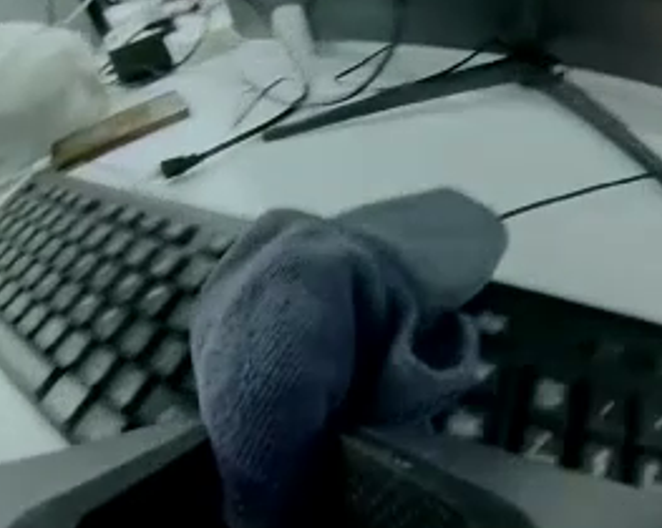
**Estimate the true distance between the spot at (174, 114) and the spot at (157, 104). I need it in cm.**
approx 5 cm

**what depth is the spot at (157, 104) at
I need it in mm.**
Close to 344 mm.

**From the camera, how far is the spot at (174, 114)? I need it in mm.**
It's 321 mm away.

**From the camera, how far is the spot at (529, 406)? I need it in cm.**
It's 11 cm away.

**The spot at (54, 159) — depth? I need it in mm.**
Somewhere near 301 mm.

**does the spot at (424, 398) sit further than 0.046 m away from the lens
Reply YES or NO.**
YES

